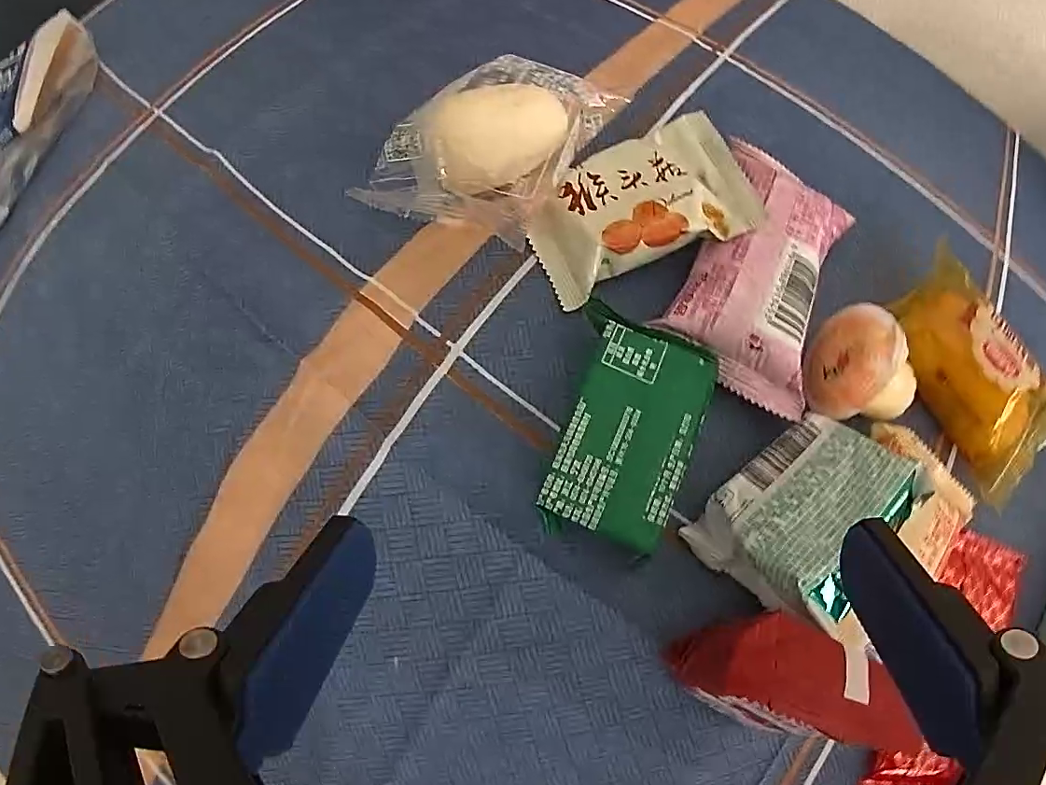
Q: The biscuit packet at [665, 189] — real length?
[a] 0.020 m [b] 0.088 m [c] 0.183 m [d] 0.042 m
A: [b] 0.088 m
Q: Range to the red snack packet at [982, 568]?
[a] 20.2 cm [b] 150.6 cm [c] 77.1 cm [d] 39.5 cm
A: [a] 20.2 cm
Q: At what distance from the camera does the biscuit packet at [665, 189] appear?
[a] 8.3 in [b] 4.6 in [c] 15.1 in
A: [a] 8.3 in
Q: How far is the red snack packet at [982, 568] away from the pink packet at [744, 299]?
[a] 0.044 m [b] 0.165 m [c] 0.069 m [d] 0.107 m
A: [b] 0.165 m
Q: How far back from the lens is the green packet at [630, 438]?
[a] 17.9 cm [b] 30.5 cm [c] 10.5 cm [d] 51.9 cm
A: [a] 17.9 cm
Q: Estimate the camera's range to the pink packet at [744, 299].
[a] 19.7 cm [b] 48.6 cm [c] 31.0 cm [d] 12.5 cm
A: [a] 19.7 cm
